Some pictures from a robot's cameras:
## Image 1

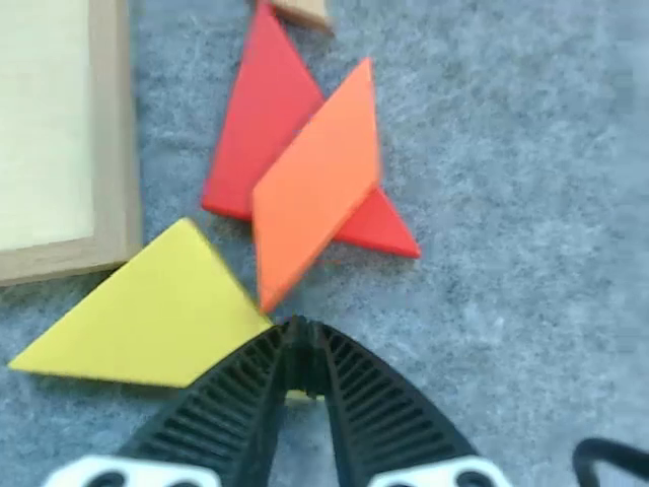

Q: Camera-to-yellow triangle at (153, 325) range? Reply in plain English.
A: 5.3 inches or so.
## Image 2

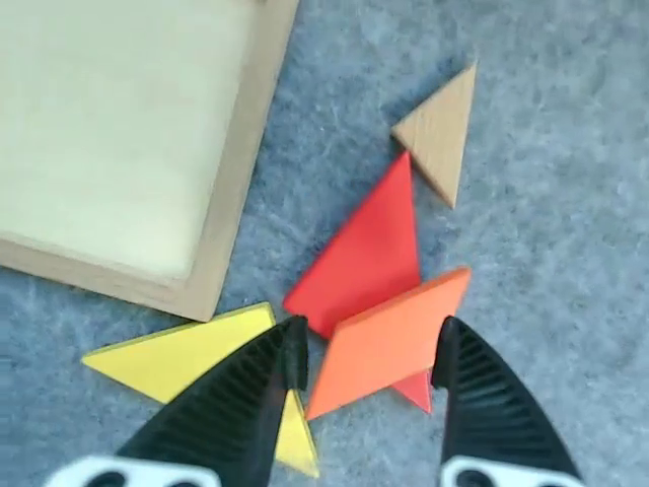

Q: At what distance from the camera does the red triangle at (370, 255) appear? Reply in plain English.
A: Around 6.3 inches.
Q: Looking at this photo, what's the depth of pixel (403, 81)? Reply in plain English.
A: Depth: 6.2 inches.
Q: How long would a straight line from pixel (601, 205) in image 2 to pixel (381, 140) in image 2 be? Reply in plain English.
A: They're about 3.3 inches apart.
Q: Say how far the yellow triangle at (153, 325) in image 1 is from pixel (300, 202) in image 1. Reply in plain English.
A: Close to 2.2 inches.
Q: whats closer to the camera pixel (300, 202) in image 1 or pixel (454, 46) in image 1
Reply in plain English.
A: The closer one is pixel (300, 202) in image 1.
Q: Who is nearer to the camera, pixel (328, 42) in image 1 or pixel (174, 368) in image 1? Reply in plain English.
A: pixel (174, 368) in image 1
